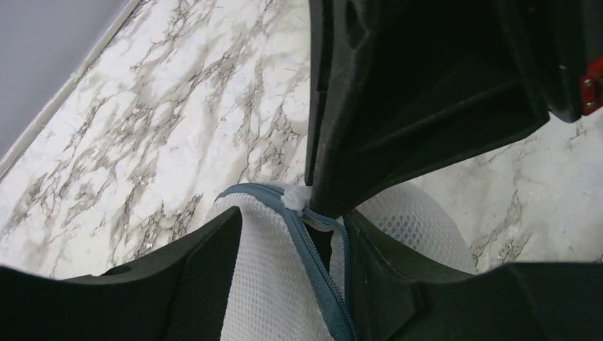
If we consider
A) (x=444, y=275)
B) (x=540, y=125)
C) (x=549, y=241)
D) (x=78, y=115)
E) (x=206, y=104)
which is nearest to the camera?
(x=444, y=275)

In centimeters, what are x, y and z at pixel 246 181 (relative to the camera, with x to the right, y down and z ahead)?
(-7.0, 0.8, 37.2)

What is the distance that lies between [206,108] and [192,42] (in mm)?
123

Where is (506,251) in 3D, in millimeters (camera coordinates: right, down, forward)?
(188, 71, 283)

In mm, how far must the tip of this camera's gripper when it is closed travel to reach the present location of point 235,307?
60

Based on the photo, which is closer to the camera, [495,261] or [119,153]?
[495,261]

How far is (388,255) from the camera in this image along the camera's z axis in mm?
85

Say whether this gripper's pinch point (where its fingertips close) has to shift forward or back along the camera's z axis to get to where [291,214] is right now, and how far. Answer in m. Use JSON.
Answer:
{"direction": "back", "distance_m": 0.028}

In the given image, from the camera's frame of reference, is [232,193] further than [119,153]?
No

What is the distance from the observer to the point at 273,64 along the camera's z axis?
1.356 feet

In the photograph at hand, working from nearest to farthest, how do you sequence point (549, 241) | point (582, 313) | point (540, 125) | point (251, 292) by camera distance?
point (582, 313), point (540, 125), point (251, 292), point (549, 241)

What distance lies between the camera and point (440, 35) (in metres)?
0.08

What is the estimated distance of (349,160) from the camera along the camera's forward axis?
102 mm

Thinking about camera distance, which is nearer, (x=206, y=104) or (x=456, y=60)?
(x=456, y=60)

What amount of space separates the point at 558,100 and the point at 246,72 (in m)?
0.39

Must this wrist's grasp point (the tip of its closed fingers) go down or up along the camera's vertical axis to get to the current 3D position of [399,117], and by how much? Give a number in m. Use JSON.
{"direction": "up", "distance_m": 0.036}

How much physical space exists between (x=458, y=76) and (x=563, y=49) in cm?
2.4

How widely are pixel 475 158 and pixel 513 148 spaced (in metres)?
0.04

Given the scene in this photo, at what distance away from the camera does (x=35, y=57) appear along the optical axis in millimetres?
483

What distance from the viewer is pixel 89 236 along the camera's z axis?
1.343ft

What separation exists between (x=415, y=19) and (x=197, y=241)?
0.09 meters

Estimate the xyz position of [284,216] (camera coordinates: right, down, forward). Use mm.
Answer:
(-8, 17, 125)

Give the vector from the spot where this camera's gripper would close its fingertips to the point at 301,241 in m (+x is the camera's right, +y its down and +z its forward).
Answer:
(0.006, 0.007, -0.031)

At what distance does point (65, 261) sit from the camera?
0.41m

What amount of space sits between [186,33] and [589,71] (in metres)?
0.51

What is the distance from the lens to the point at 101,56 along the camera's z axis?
511 millimetres

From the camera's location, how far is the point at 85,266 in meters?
0.40
